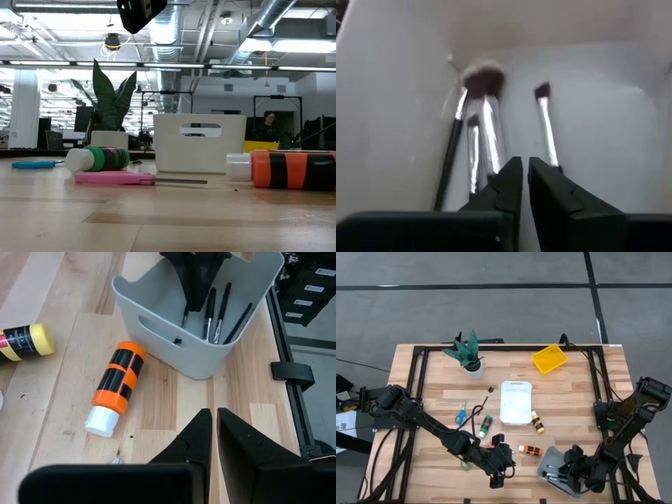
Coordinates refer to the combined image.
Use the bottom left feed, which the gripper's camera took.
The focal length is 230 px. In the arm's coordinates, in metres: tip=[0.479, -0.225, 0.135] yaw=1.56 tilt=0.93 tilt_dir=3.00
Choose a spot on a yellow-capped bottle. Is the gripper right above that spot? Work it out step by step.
Yellow-capped bottle: pixel (9, 344)
Going straight down, the gripper lands at: (184, 473)
Gap right in the picture ≈ -0.184 m
Gap up in the picture ≈ 0.109 m
Picture right, in the arm's axes = (cos(yaw), sin(yaw)) = (cos(1.56), sin(1.56)) = (0.011, 1.000)
Picture up, in the arm's axes = (-sin(yaw), cos(yaw)) = (-1.000, 0.011)
Move = gap right × picture right + gap up × picture up = -0.184 × (0.011, 1.000) + 0.109 × (-1.000, 0.011) = (-0.111, -0.183) m
Target = tip + move = (0.479, -0.225) + (-0.111, -0.183) = (0.368, -0.408) m
Distance to move = √((-0.111)² + (-0.183)²) = 0.214 m
Lined up (within 0.02 m)? 0.214 ≥ 0.02, so no
